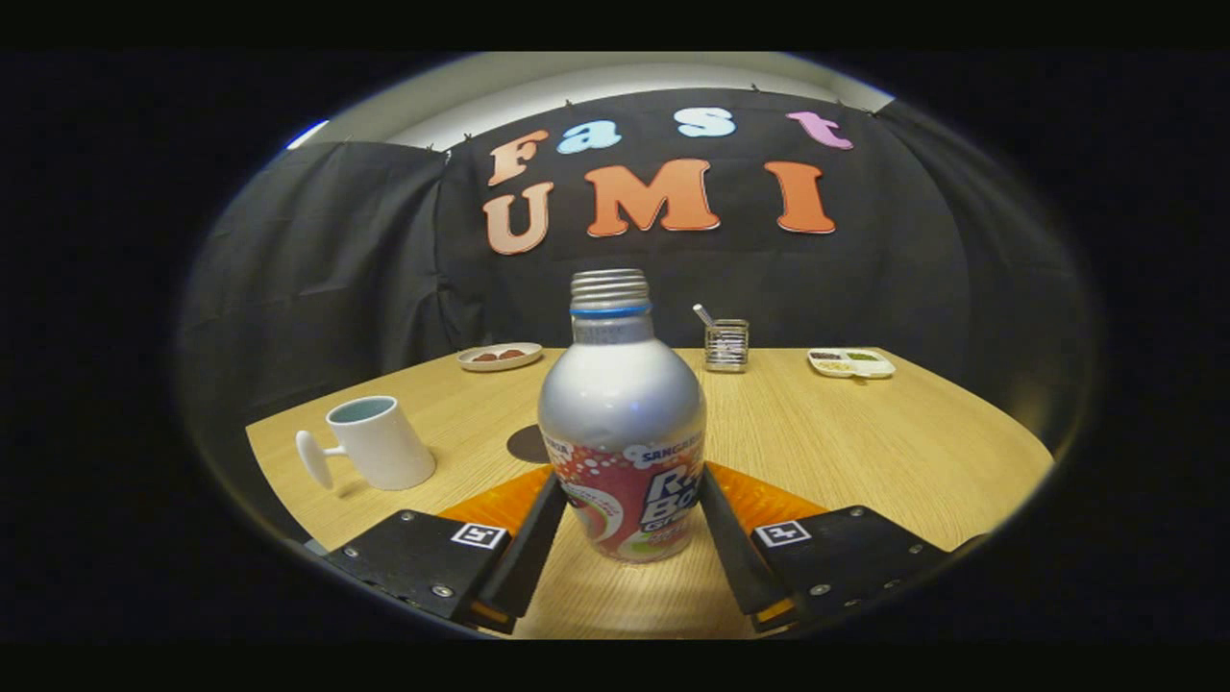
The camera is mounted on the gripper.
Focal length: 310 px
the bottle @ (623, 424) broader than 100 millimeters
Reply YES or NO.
NO

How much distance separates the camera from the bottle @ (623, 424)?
9.8 centimeters

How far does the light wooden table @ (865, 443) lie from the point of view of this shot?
25.9 centimeters

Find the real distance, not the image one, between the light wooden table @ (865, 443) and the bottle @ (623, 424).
32.2 centimeters

